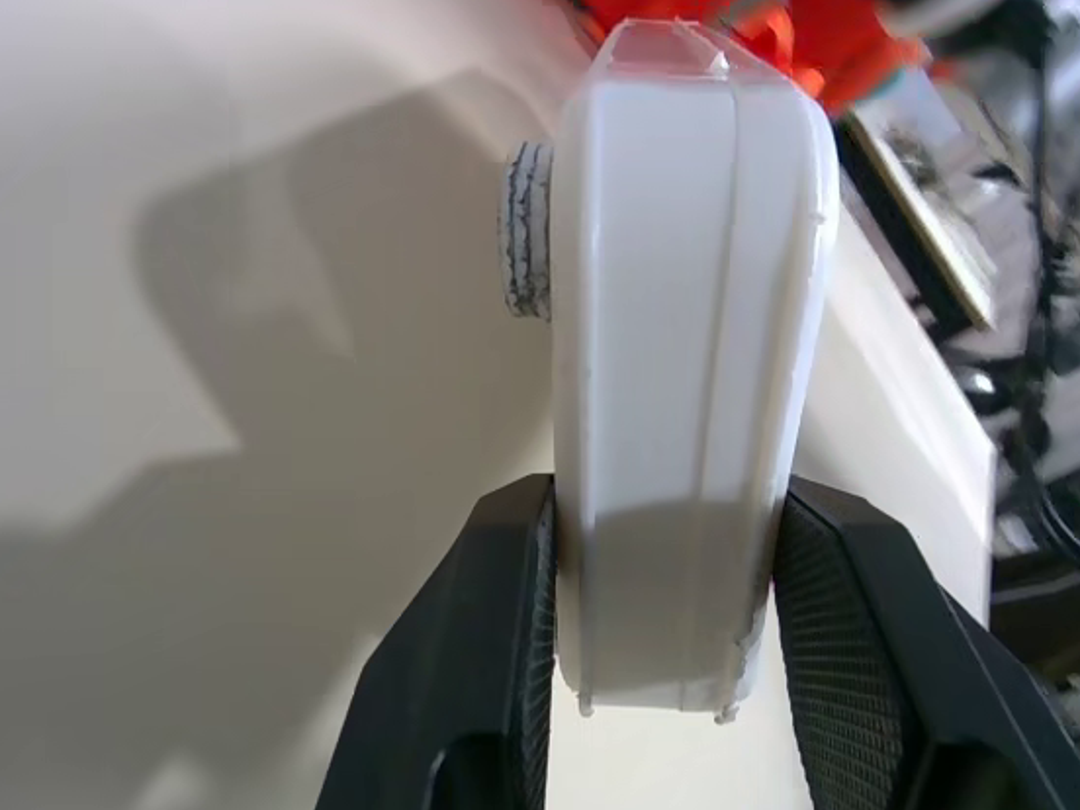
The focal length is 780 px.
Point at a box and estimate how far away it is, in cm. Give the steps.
Pixel: (681, 364)
Edges: (553, 364), (809, 376)
Size in pixels = √((809 − 553)² + (376 − 364)²) = 256 px
Real size ≈ 2.7 cm
Distance = focal length × real size / size in pixels = 780 × 2.7 / 256 = 8.2 cm
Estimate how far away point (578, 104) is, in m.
0.078
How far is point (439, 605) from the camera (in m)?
0.071
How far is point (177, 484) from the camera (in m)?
0.110
